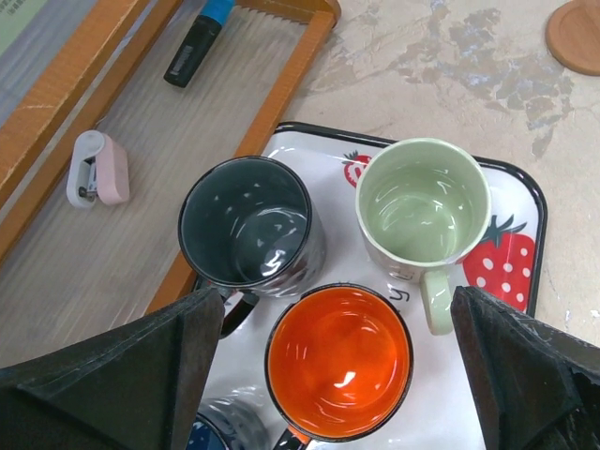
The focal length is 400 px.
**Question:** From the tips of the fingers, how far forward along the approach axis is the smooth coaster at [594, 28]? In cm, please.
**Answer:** 32.5 cm.

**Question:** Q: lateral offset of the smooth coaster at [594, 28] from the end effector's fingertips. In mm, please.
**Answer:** Right: 238 mm.

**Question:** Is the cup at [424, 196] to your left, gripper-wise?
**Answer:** No.

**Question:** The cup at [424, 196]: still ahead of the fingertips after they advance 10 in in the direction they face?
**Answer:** No.

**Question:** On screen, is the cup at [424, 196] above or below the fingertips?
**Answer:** Above.

